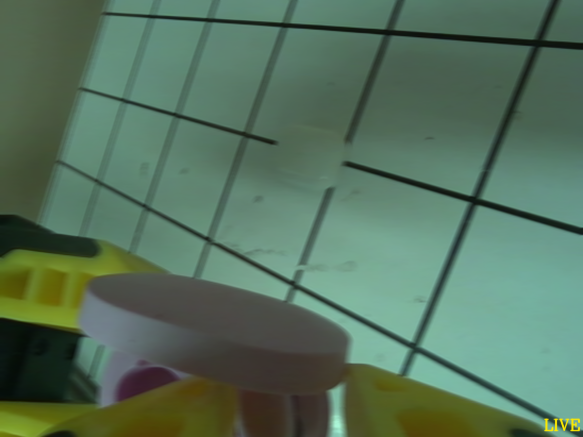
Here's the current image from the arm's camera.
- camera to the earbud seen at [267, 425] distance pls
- 9.1 centimeters
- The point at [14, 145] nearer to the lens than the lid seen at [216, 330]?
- No
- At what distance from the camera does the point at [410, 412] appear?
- 6.9 centimeters
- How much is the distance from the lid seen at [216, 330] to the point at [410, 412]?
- 3.6 centimeters
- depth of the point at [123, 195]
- 45.9 centimeters
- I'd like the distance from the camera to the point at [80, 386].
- 44.4 centimeters
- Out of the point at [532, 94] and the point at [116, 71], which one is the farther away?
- The point at [116, 71]
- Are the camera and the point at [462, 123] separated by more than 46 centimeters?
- No
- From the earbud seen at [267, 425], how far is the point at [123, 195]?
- 41.6 centimeters
